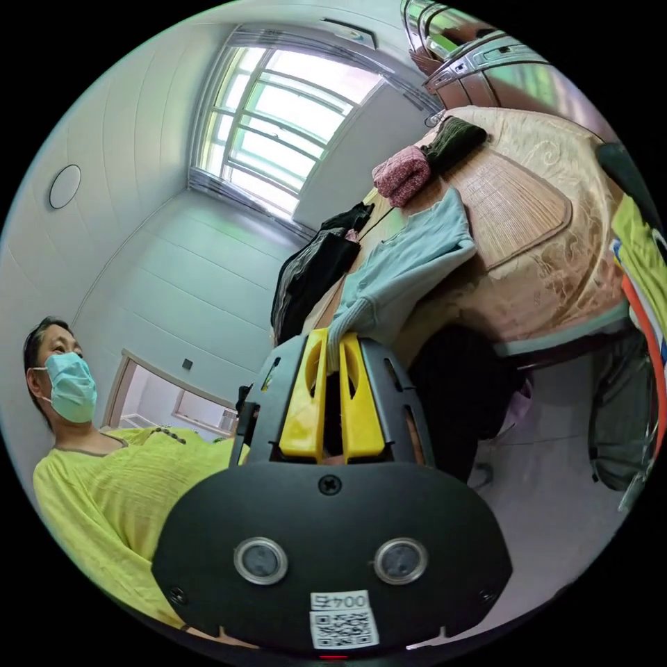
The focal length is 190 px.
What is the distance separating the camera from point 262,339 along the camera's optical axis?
7.978 feet

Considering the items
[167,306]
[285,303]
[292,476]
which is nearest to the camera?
[292,476]

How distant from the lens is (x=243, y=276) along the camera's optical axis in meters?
2.503

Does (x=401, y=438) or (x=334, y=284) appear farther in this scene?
(x=334, y=284)

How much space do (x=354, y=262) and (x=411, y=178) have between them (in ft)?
1.743

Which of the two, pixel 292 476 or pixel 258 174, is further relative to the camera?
pixel 258 174

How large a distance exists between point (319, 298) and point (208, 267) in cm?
209.9

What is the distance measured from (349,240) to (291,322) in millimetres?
676

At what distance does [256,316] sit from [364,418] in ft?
8.609

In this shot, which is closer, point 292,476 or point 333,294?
point 292,476

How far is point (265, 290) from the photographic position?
2630 millimetres

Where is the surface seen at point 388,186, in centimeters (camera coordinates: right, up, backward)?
(25.6, 68.1, -69.8)

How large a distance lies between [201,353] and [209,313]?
1.742 ft

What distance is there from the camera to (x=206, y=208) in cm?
237.5

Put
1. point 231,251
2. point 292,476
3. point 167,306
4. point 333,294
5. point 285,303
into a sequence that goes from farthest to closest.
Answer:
point 231,251
point 167,306
point 285,303
point 333,294
point 292,476

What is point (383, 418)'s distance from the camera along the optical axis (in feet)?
0.224

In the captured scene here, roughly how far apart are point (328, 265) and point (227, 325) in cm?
174.7

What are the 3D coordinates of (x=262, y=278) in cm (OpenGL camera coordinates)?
(-101.9, 85.3, -264.1)

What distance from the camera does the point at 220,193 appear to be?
2.369 m

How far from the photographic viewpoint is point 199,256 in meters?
2.220

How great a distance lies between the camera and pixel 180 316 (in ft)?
6.402

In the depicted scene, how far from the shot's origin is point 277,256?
285.2cm

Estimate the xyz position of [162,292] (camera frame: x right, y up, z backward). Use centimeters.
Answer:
(-216.4, 57.0, -186.9)
